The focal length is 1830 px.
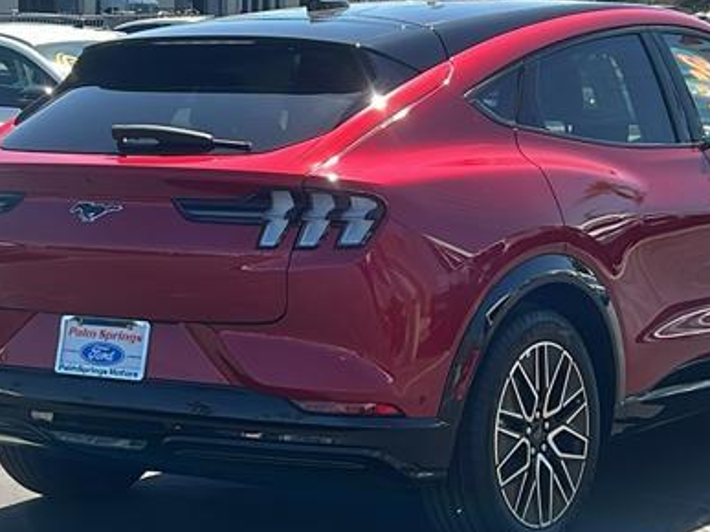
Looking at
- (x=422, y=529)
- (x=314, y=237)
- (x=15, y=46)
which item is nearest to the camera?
(x=314, y=237)

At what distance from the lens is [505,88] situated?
5.78m

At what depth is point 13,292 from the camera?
213 inches

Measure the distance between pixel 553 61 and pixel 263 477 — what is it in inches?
70.4

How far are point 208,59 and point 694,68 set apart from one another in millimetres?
1998

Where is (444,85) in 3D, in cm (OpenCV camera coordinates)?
(27, -55, 557)

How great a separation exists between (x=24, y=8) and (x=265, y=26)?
4431cm

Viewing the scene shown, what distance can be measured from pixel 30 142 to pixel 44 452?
105 cm

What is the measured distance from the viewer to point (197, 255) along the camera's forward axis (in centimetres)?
507

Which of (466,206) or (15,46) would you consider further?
(15,46)

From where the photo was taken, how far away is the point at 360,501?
20.9 ft

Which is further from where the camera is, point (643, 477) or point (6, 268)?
point (643, 477)

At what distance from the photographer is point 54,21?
25.6 m

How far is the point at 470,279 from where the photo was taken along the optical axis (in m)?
5.21

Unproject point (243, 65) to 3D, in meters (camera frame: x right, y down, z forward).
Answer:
(-0.34, -0.61, 5.59)

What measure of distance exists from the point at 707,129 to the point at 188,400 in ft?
7.97

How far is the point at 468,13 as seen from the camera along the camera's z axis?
6081 millimetres

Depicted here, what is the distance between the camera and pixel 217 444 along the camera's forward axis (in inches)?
200

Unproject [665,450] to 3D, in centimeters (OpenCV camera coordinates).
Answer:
(121, 72, 711)

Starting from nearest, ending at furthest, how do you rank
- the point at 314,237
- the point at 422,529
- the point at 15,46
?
1. the point at 314,237
2. the point at 422,529
3. the point at 15,46

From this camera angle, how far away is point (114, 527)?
6.12m

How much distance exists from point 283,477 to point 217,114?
1106mm

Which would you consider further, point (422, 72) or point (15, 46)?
point (15, 46)
